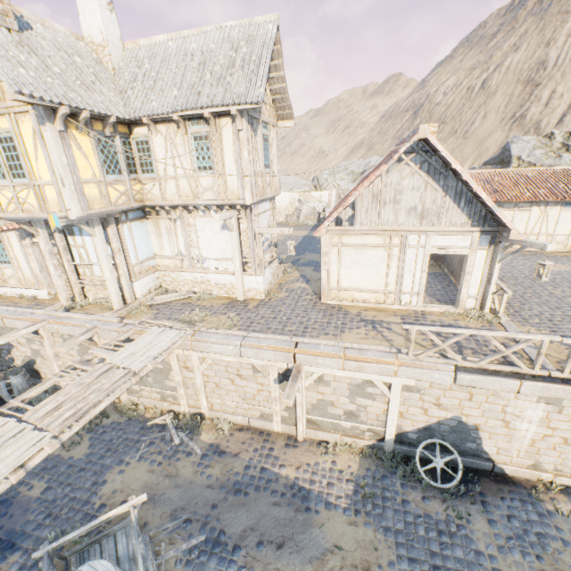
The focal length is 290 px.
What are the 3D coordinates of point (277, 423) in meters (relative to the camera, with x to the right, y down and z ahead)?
(-0.29, 4.69, 9.72)

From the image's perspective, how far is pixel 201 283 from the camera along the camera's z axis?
41.9 ft

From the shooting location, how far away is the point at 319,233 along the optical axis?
9.70m

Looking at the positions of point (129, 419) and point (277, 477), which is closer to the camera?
point (277, 477)

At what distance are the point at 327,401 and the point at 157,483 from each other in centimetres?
556

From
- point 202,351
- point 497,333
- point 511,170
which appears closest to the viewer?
point 497,333

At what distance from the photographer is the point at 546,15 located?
51.4 m

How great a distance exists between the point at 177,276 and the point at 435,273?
1250 centimetres

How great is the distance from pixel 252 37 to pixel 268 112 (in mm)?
2573

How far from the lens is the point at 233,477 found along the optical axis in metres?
8.45

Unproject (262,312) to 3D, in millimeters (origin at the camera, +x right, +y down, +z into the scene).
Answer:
(-882, 1055, 11070)

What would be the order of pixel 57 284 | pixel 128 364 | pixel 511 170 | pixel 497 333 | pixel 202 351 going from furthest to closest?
pixel 511 170, pixel 57 284, pixel 202 351, pixel 128 364, pixel 497 333

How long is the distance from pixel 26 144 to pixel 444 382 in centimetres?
1354

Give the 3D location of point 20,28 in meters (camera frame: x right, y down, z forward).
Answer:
(-7.82, -7.56, 8.41)

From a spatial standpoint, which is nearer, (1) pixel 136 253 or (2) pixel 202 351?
(2) pixel 202 351

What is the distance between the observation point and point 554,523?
7.06 meters

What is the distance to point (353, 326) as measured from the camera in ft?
32.3

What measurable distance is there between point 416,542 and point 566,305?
983cm

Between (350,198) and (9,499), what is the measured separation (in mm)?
13327

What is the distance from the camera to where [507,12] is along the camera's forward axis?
66.5m

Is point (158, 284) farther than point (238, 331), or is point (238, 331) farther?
point (158, 284)

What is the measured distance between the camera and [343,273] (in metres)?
11.0

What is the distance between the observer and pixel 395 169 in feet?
29.9
